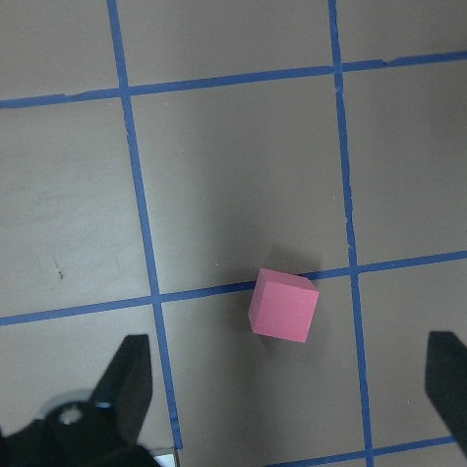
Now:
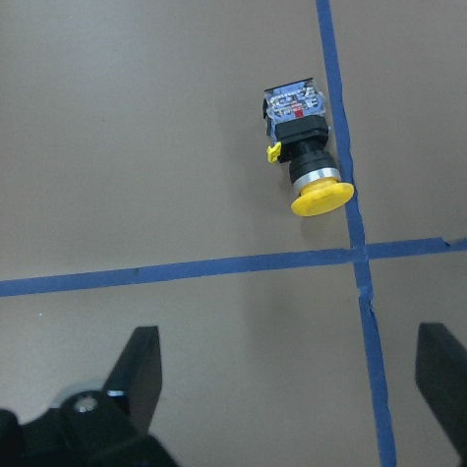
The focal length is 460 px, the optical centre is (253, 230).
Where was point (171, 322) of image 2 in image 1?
[236, 107]
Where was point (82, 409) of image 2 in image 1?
on the gripper
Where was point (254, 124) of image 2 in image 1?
out of view
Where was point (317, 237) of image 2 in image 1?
[315, 58]
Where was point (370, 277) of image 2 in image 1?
[342, 82]
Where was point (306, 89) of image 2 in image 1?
out of view
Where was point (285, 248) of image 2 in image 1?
[297, 65]
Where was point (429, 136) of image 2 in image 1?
out of view
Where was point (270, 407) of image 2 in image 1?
[288, 150]
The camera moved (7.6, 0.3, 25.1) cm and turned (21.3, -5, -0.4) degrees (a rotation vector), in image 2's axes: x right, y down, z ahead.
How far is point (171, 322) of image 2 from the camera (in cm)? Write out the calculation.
In image 1: (236, 107)
Lens distortion: small
With the camera's turn undone = (236, 107) rotated by (-21.3, 5, 0.4) degrees = (277, 281)
Shift in x = 277 − 171 = 106 px
Pixels from centre = 277 − 253 = 24 px
Depth = (focal length × move right − pixels from centre × move ahead) ÷ shift = (460 × 7.6 − 24 × 25.1) ÷ 106 = (3496 − 602.4) ÷ 106 = 2893.6 ÷ 106 = 27.3 cm
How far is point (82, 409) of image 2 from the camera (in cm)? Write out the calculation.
In image 1: it moves with the camera, so can't triangulate
Depth ≈ 10.0 cm
